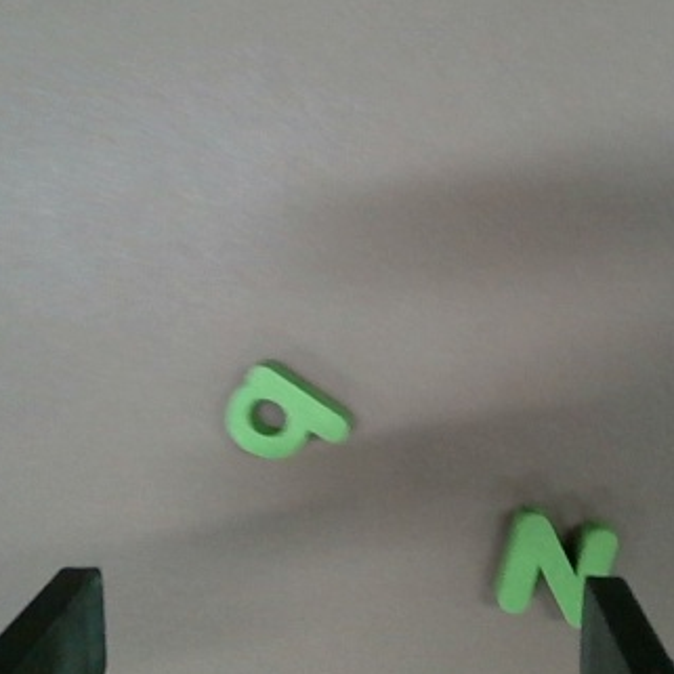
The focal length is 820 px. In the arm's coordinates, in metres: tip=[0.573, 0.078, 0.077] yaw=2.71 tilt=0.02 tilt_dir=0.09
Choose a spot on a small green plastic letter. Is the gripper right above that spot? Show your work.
Small green plastic letter: pixel (316, 414)
Going straight down, the gripper lands at: (366, 490)
Offset right in the image ≈ -0.013 m
Offset up in the image ≈ 0.026 m
Image right, in the arm's axes = (cos(yaw), sin(yaw)) = (cos(2.71), sin(2.71)) = (-0.908, 0.418)
Image up, in the arm's axes = (-sin(yaw), cos(yaw)) = (-0.418, -0.908)
Move = offset right × image right + offset up × image up = -0.013 × (-0.908, 0.418) + 0.026 × (-0.418, -0.908) = (0.001, -0.029) m
Target = tip + move = (0.573, 0.078) + (0.001, -0.029) = (0.574, 0.049) m
Length of the move = √(0.001² + (-0.029)²) = 0.029 m
Lined up (within 0.02 m)? 0.029 ≥ 0.02, so no
